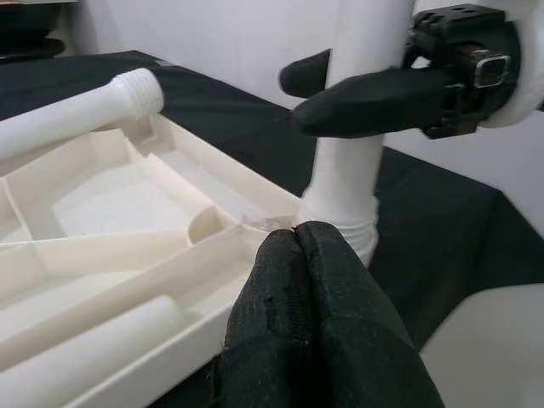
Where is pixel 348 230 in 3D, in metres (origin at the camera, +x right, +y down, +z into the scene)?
(0.046, 0.017, 0.215)

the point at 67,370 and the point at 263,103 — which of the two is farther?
the point at 263,103

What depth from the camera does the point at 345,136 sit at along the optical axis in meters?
0.154

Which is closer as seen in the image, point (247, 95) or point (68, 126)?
point (68, 126)

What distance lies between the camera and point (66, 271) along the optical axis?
227 millimetres

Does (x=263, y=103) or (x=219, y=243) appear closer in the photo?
(x=219, y=243)

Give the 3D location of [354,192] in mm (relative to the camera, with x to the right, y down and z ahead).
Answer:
(47, -6, 204)

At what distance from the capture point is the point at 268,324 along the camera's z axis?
0.059 m

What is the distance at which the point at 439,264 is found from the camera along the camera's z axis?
305 millimetres

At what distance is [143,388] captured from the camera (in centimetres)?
16.6

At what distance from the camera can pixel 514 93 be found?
0.503 ft

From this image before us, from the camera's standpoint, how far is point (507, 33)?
5.82 inches

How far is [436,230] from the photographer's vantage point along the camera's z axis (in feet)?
1.072

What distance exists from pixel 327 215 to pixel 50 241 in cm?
18.0

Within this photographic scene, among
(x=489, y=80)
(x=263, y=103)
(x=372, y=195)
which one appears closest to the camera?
(x=489, y=80)

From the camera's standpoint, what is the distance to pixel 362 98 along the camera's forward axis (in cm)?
14.3

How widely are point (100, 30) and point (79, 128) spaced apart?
677mm

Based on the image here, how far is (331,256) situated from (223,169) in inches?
10.43

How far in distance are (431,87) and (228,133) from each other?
34.6 cm

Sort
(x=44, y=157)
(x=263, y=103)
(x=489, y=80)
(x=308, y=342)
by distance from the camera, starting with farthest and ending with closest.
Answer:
(x=263, y=103) > (x=44, y=157) > (x=489, y=80) > (x=308, y=342)

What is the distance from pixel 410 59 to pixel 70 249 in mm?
233

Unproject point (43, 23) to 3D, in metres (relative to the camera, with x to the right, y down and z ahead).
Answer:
(-0.638, -0.498, 0.949)

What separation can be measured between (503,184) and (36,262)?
16.68 inches
